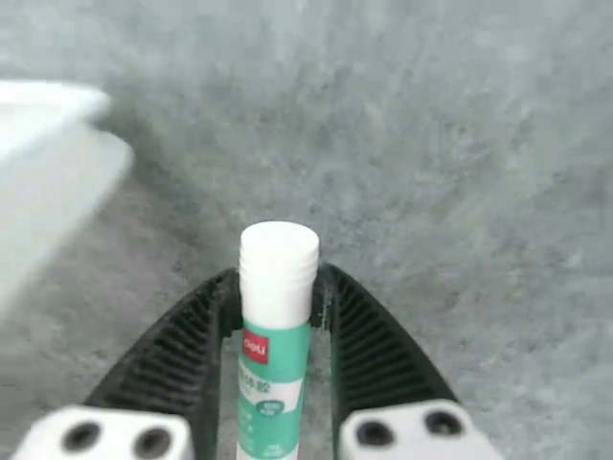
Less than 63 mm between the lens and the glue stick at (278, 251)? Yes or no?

No

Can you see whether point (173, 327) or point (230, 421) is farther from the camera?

Point (230, 421)

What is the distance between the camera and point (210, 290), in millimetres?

Around 121 mm

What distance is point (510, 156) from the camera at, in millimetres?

Around 122 mm

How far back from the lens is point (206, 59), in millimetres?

Around 118 mm

